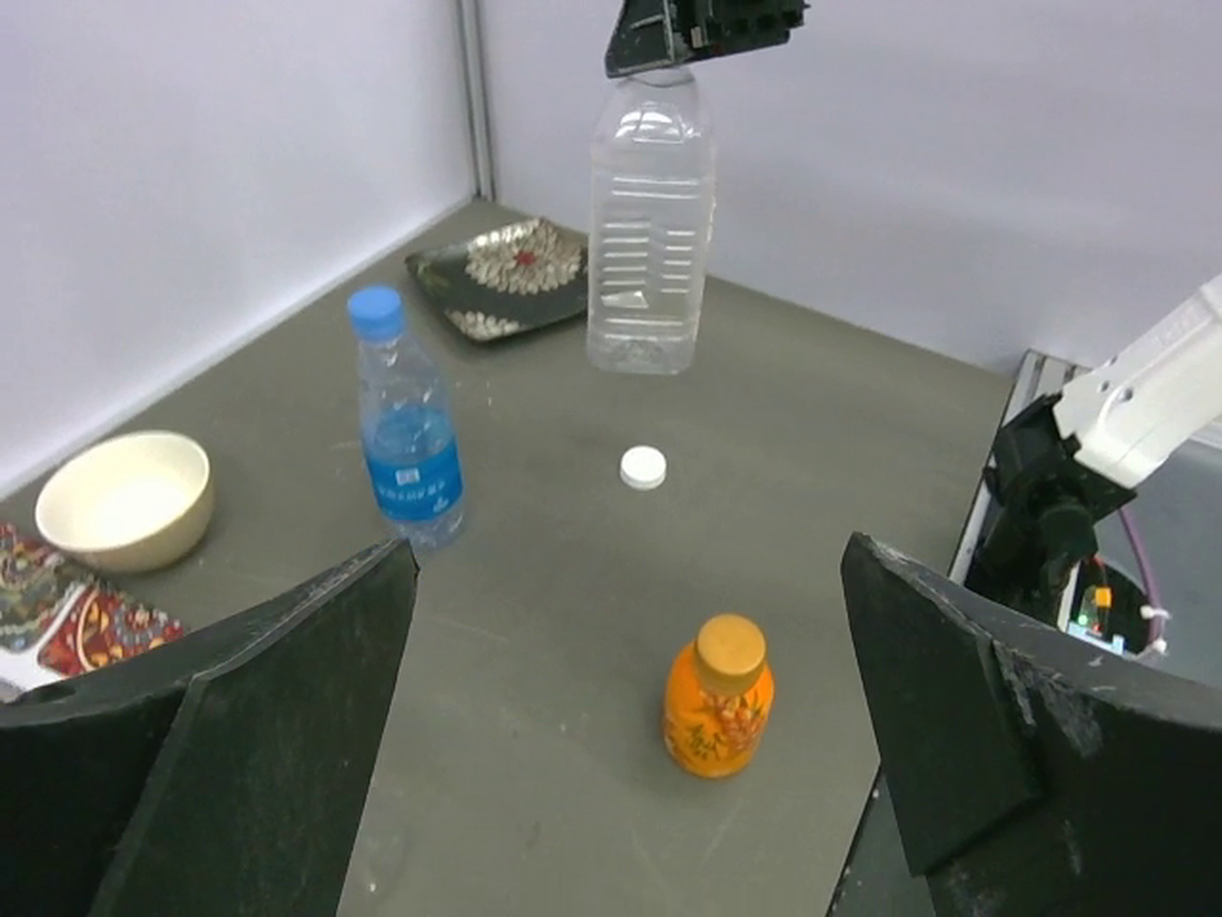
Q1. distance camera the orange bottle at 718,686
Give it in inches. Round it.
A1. 16 in

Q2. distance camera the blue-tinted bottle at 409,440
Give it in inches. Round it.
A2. 20 in

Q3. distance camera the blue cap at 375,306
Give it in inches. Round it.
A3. 18 in

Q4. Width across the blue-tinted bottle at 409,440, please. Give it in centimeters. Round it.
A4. 6 cm

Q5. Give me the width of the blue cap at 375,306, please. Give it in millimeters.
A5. 32 mm

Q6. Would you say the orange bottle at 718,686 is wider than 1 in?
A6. Yes

